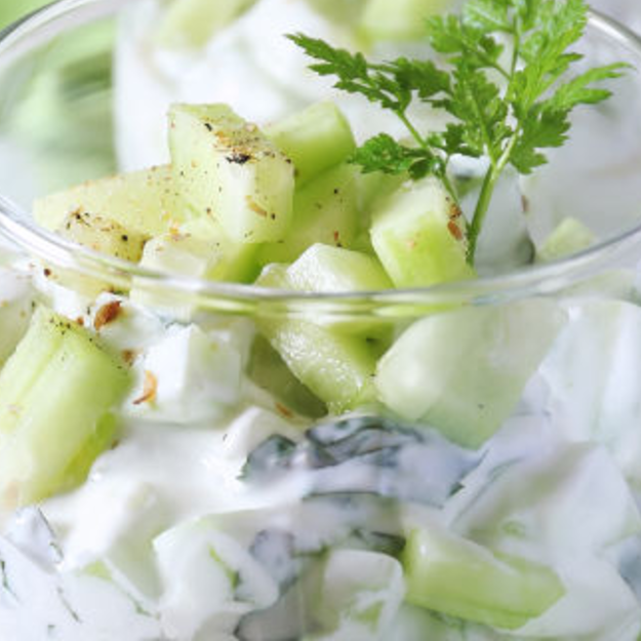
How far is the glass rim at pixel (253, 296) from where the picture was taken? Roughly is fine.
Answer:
I'd estimate 24 centimeters.
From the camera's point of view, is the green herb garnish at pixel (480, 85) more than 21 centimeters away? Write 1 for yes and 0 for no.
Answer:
1
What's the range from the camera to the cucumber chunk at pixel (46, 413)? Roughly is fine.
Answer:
Depth: 25 centimeters.
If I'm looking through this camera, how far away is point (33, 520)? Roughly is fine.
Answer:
That's 25 centimeters.
